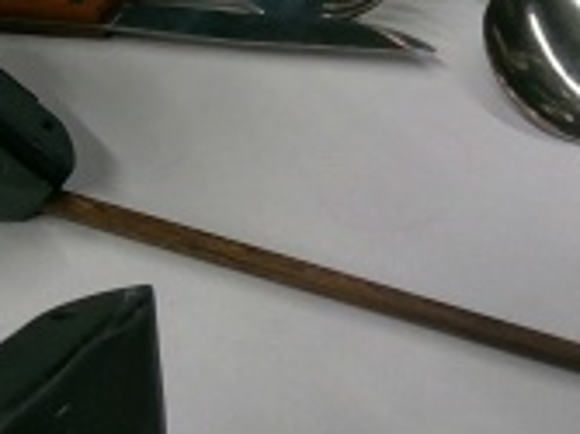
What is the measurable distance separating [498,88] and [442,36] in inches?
1.19

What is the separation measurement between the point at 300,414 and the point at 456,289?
0.138 ft

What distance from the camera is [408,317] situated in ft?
0.515

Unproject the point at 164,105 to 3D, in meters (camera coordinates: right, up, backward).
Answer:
(-0.034, 0.031, -0.228)

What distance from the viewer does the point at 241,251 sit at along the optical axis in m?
0.180

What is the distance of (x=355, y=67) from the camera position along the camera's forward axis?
22.1cm

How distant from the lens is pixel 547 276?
156 millimetres

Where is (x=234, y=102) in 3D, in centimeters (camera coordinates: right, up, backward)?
(-1.4, 3.2, -22.2)

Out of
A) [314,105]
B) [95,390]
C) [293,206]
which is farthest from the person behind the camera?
[314,105]

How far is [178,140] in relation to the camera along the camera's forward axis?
21.5 centimetres

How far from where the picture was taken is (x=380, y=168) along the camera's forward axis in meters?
0.190

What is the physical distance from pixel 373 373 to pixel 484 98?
0.286ft

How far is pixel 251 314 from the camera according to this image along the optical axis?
16.9cm

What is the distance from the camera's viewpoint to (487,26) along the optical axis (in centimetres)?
19.5

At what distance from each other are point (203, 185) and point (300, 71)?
0.161 feet

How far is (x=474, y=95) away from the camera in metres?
0.201

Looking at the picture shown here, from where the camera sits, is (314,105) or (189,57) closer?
(314,105)

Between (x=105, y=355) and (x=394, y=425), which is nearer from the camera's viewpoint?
(x=105, y=355)

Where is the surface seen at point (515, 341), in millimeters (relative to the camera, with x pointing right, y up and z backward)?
(45, -25, -146)

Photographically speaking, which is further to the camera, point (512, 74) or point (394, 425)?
point (512, 74)

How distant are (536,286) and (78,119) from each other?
141 mm

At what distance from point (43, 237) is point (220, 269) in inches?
1.94

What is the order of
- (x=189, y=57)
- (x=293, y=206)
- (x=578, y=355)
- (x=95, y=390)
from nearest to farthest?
(x=95, y=390) < (x=578, y=355) < (x=293, y=206) < (x=189, y=57)
